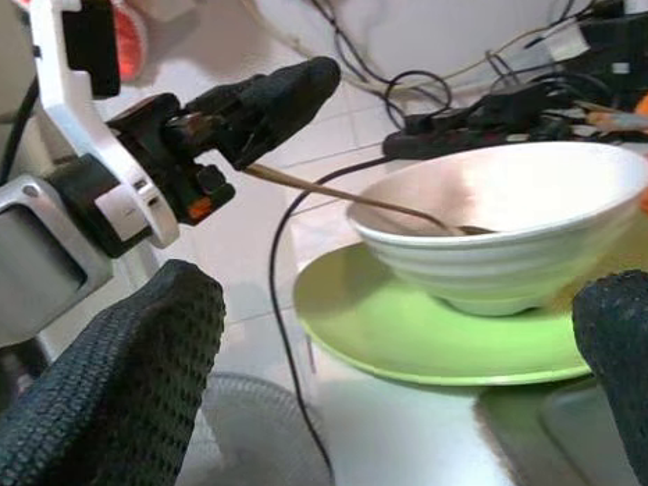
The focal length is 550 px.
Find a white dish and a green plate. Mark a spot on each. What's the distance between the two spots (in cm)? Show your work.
White dish: at (558, 201), depth ≈ 32.4 cm
Green plate: at (371, 319), depth ≈ 32.2 cm
Offset in the image plane ≈ 12.9 cm
Depth offset = 32.4 - 32.2 = 0.2 cm
Distance = √(offset in the image plane² + depth offset²) = √(12.9² + 0.2²) = 12.9 cm
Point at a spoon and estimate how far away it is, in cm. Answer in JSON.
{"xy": [257, 170], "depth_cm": 27.1}
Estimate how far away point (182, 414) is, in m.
0.080
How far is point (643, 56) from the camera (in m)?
0.640
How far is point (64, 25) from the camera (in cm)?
22.0
